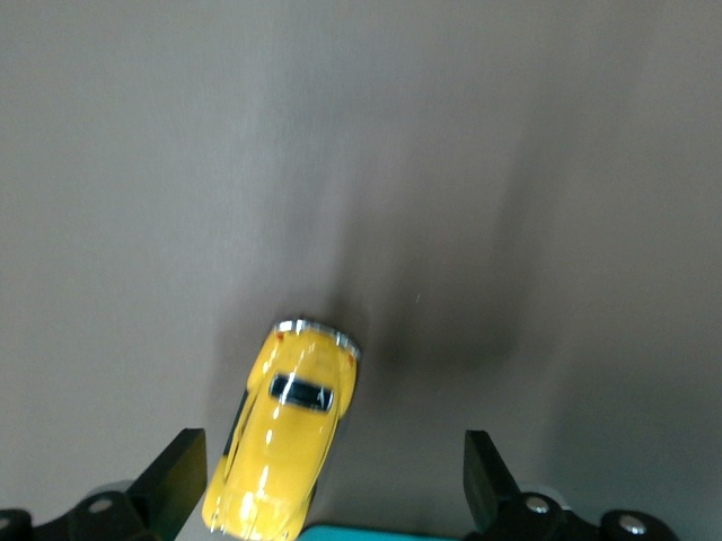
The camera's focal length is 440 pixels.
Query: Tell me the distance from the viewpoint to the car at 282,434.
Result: 17.3 cm
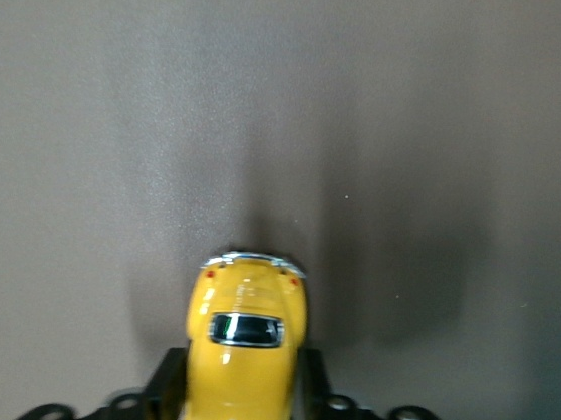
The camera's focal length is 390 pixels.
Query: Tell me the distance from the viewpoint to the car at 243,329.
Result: 13.4 cm
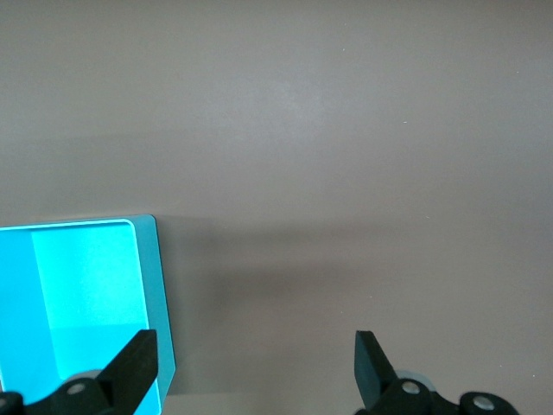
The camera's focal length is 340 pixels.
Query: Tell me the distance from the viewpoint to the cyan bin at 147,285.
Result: 51.1 cm
